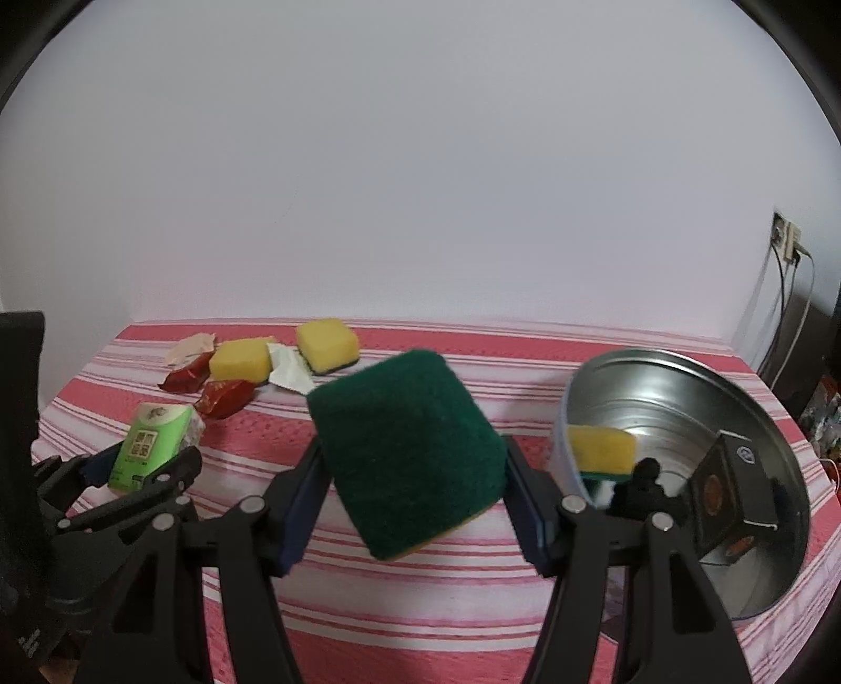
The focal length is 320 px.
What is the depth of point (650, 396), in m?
0.253
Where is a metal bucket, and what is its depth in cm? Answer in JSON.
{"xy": [664, 398], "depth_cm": 24.9}
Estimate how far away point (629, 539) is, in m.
0.061
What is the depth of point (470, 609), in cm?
13.9
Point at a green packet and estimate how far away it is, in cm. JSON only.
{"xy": [162, 431], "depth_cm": 13.8}
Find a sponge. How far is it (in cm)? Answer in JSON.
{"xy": [413, 454], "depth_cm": 9.6}
